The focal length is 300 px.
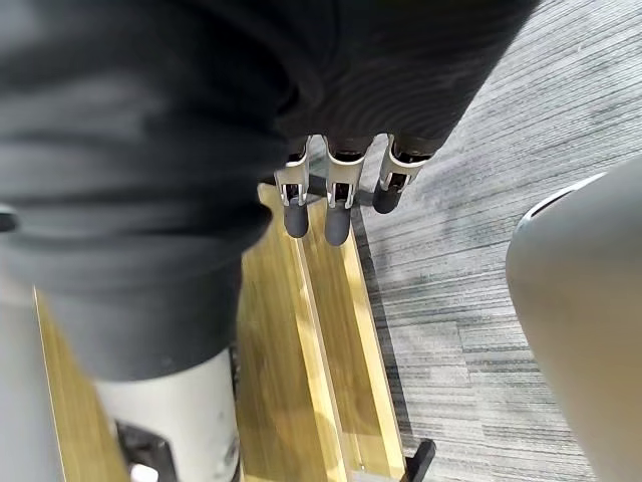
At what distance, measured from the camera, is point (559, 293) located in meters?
0.128

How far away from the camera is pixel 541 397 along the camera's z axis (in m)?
0.479

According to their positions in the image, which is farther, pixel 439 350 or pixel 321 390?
pixel 439 350

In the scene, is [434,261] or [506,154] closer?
[506,154]

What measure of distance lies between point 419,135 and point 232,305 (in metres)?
0.075

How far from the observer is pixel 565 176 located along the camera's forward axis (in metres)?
0.442

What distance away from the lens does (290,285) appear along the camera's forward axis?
419 millimetres

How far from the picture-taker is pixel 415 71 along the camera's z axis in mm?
64

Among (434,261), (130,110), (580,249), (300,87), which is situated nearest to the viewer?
(130,110)

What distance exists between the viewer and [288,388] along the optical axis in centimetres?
42.1

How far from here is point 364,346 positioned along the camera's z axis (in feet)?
1.839

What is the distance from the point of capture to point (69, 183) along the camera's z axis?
43 millimetres

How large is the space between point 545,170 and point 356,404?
0.490m

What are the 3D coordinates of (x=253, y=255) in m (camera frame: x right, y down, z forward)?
(-0.087, 0.001, 0.443)

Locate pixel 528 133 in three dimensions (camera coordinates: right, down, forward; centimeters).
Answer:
(33.7, -19.1, 46.6)

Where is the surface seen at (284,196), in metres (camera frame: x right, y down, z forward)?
(-0.016, -0.033, 0.168)

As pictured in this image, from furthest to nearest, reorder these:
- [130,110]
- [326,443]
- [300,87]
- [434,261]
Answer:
[434,261], [326,443], [300,87], [130,110]

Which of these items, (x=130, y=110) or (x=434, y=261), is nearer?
(x=130, y=110)

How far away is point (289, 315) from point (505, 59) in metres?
0.527

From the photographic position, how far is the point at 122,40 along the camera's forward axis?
1.50 inches

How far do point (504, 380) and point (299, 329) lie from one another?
372 mm

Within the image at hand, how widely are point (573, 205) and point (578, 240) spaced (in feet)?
0.060

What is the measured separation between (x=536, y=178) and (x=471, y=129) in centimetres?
13.1
